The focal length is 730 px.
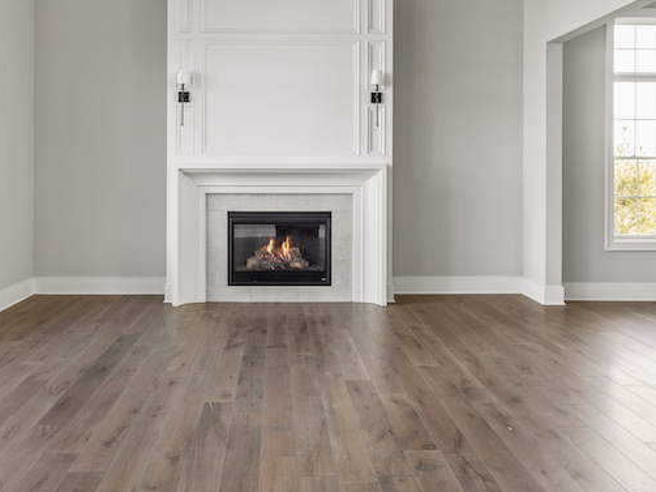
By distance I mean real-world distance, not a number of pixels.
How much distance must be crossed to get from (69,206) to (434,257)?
3.63 m

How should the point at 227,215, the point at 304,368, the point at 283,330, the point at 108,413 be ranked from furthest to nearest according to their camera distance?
the point at 227,215
the point at 283,330
the point at 304,368
the point at 108,413

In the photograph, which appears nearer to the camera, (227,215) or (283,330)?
(283,330)

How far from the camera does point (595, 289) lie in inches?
286

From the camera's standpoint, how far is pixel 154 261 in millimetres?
7076

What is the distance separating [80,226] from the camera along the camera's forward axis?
6.99 meters

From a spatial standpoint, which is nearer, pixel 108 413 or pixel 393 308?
pixel 108 413

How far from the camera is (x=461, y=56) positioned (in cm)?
715

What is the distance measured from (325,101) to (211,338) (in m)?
2.49

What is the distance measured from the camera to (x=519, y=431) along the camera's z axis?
3.54 m

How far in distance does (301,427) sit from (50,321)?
3.09 metres

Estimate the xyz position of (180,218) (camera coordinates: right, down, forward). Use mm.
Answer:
(-1329, -250, 6442)

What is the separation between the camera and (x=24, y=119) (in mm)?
6595

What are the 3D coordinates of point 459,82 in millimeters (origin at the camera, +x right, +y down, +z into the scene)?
(1286, -1613, 7162)

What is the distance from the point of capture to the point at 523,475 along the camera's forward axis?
302 centimetres

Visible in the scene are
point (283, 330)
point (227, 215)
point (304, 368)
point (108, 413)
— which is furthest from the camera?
point (227, 215)

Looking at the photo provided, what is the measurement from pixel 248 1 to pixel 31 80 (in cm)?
226

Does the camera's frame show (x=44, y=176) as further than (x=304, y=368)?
Yes

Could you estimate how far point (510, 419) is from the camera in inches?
146

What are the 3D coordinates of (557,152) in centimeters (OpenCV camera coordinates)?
(209, -87, 679)

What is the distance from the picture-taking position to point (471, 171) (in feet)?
23.8

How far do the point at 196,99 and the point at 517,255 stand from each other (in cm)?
350

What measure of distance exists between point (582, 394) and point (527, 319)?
2.09 meters
